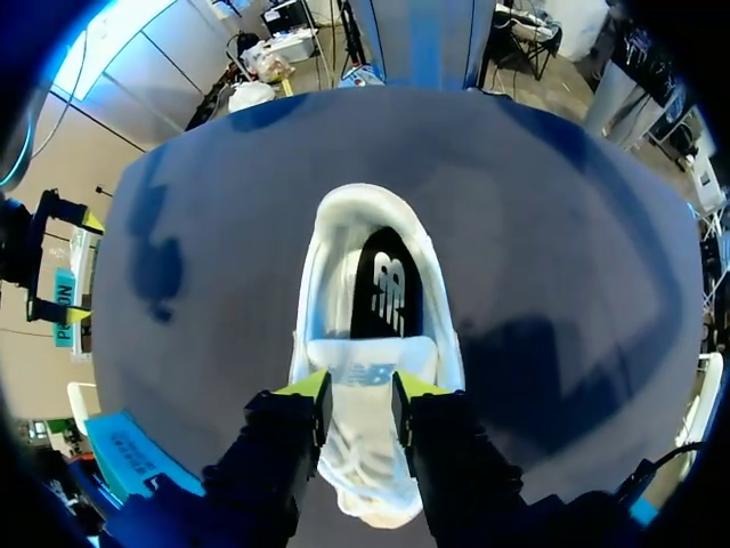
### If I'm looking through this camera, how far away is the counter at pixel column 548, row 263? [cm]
Estimated at 19.3 centimeters.

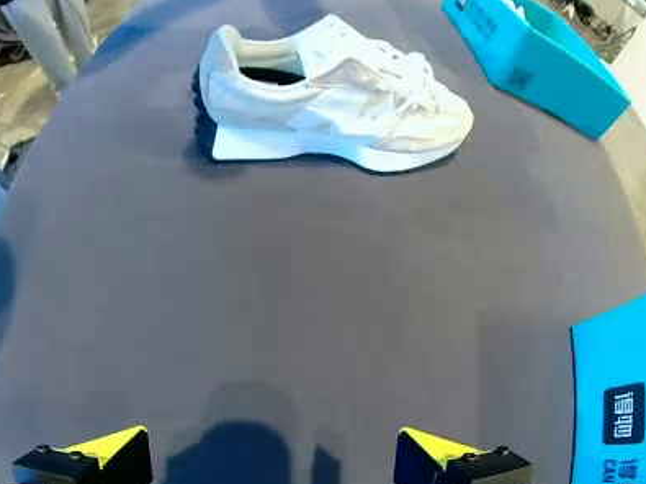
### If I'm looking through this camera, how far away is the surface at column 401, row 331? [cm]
Estimated at 27.0 centimeters.

